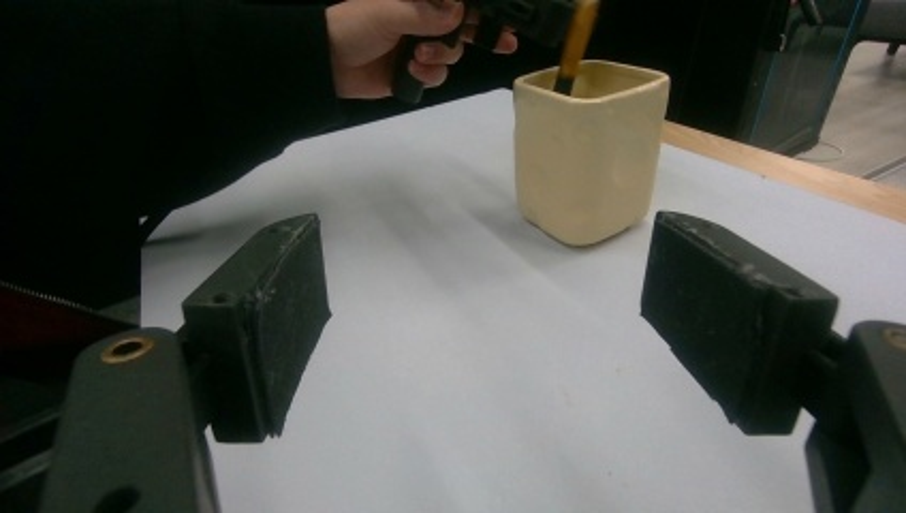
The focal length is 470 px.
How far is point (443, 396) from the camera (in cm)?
24.3
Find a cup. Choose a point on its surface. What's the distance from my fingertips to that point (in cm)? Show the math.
Where the fingertips would meet: at (489, 283), depth ≈ 11.2 cm
Cup: at (586, 161), depth ≈ 29.6 cm
Ahead = object depth - fingertip depth = 29.6 - 11.2 = 18.4 cm
Right of the fingertips ≈ 7.7 cm
Down from the fingertips ≈ -6.7 cm
Distance = √(ahead² + right² + down²) = √(18.4² + 7.7² + (-6.7)²) = 21.0 cm
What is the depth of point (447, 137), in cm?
55.5
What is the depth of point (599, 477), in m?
0.199
